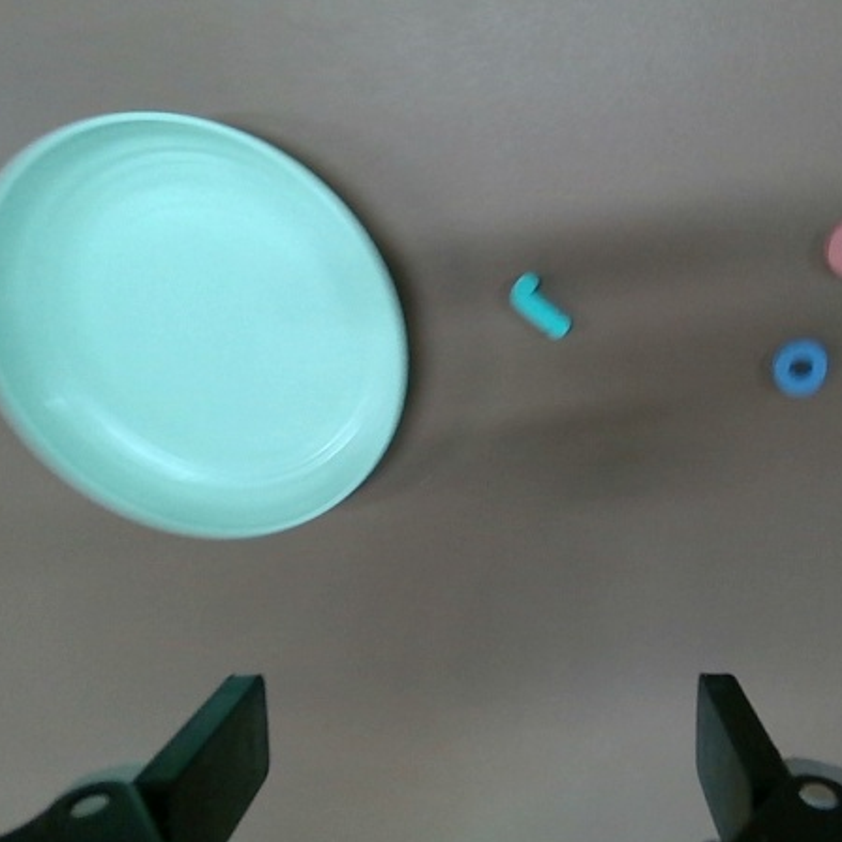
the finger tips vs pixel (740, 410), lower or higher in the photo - lower
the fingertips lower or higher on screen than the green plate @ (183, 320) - lower
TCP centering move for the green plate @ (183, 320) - left: 6 in, then up: 4 in
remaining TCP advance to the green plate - 7 in
